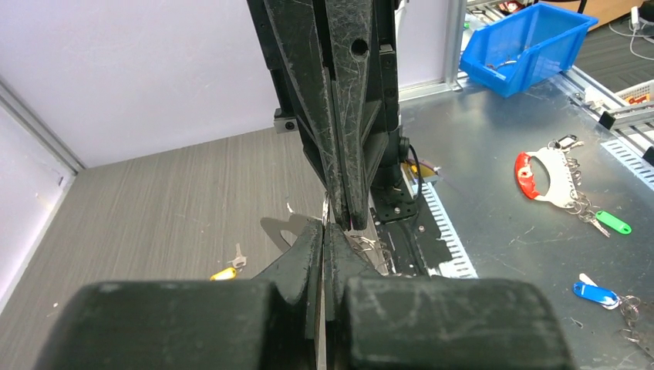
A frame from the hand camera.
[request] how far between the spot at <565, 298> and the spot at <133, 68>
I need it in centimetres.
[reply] 91.9 cm
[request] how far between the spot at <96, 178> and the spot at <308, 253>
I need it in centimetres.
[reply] 94.1 cm
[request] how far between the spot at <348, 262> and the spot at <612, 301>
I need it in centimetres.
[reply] 53.4 cm
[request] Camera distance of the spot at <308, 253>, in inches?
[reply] 4.0 in
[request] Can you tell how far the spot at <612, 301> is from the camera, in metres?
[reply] 0.445 m
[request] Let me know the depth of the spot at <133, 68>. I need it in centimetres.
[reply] 73.9 cm
